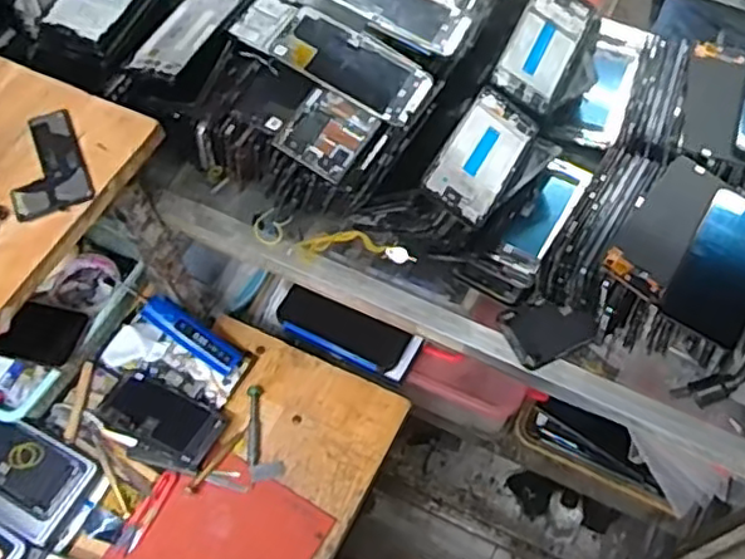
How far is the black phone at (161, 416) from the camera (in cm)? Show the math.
Edges: (103, 397), (211, 450)
Physical span parallel to the image plane: about 14.5 cm
Apparent span = sqrt((211 - 103)^2 + (450 - 397)^2) = 120 px
Focal length: about 740 px
Depth = focal length * physical span / apparent span = 740 * 14.5 / 120 = 89.4 cm
